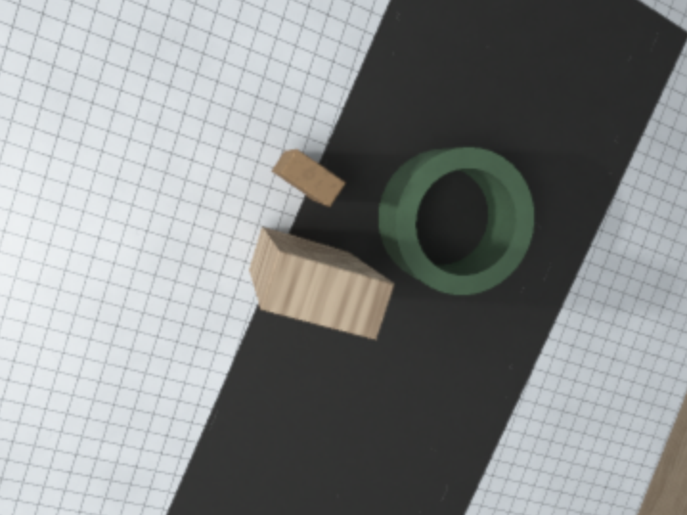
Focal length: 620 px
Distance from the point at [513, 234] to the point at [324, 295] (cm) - 17.4 centimetres
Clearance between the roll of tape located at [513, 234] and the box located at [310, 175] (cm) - 4.4 centimetres
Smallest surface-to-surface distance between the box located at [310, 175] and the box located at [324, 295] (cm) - 2.9 centimetres
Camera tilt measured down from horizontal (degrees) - 76°
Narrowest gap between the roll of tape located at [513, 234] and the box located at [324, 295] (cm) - 2.8 centimetres
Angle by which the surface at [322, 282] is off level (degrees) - 0°
